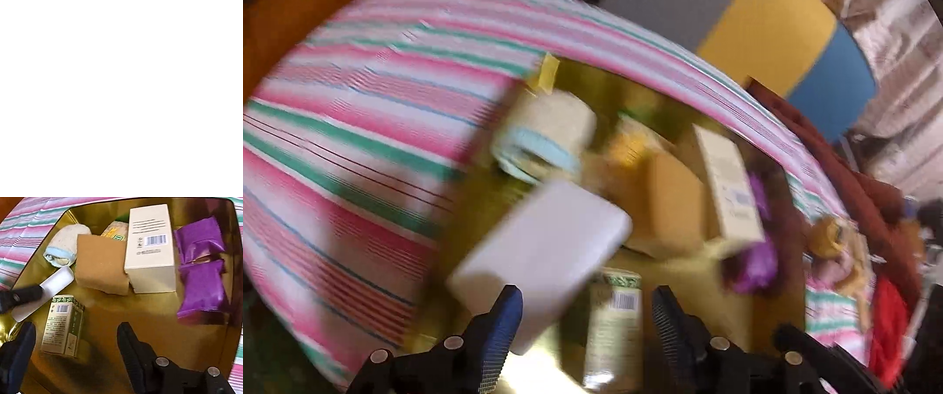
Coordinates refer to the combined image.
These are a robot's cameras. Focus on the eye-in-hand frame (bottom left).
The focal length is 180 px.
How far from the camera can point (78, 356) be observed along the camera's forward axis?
0.21m

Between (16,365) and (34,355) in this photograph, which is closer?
(16,365)

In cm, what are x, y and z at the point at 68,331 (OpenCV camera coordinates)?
(-5.6, 4.0, 19.2)

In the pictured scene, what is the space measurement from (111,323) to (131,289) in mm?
48

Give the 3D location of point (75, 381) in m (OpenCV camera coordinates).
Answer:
(-0.047, 0.101, 0.192)

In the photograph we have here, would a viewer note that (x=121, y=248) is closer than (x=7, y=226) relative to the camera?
Yes

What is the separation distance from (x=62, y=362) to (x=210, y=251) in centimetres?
21.9

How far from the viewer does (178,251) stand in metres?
0.21

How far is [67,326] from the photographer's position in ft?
0.63

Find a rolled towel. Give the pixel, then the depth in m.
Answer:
(63, 247), 0.251 m

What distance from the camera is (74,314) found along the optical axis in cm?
20.7

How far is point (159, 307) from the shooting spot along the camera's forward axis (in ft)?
0.67

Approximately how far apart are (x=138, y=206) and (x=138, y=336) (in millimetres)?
177

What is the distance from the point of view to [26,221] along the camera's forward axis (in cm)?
44.7

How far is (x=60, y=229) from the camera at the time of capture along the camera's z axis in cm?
27.2

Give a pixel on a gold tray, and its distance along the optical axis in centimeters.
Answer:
(106, 372), 18.8 centimeters

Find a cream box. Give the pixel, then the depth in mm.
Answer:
(151, 253), 176 mm

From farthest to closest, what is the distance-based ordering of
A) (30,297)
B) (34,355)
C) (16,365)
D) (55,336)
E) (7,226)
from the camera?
(7,226), (34,355), (55,336), (30,297), (16,365)

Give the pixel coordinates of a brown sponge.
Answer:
(100, 265)

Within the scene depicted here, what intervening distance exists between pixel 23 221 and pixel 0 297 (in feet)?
1.51

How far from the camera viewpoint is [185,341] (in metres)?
0.18

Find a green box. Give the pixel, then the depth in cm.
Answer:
(61, 326), 19.2 cm
